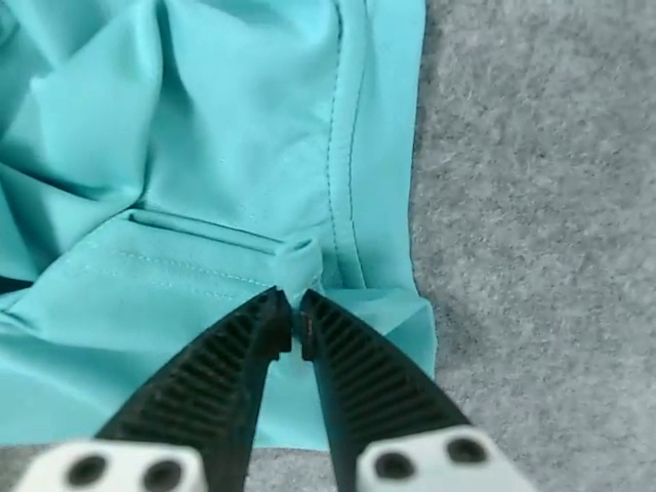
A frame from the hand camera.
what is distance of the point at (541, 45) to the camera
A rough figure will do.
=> 5 inches
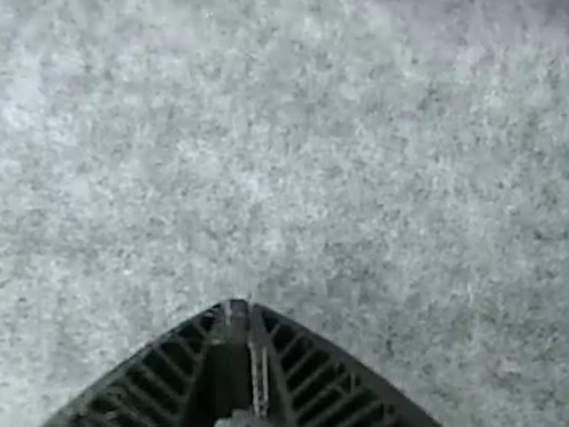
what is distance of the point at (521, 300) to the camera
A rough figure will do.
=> 6 inches
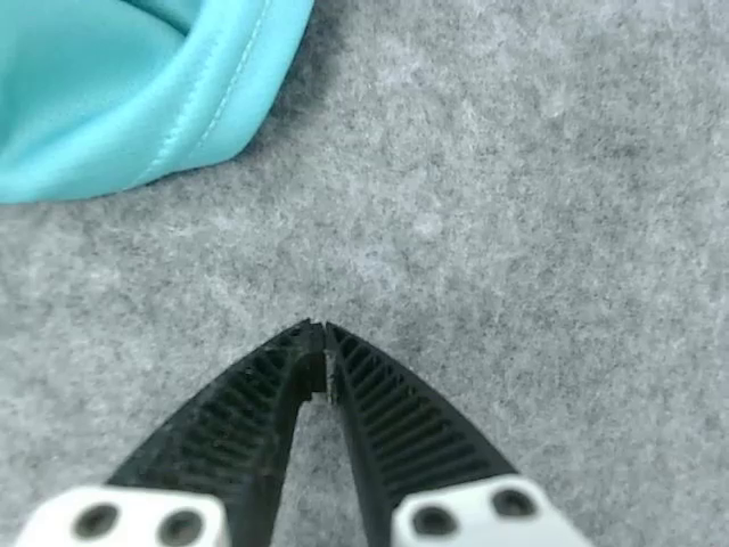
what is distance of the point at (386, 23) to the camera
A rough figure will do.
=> 6 inches
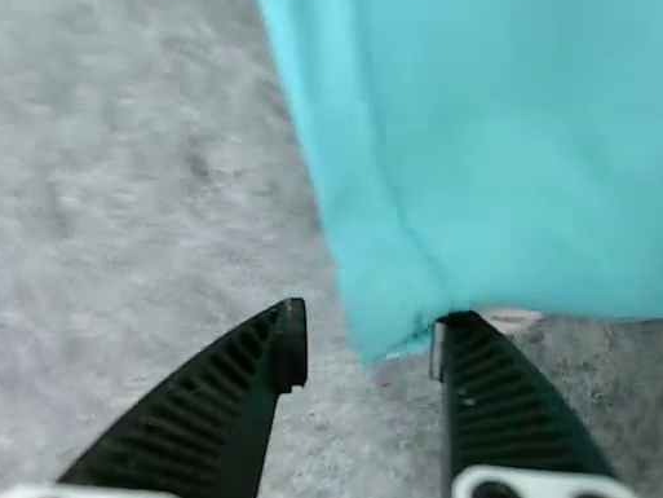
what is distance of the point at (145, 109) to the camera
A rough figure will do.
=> 6 inches
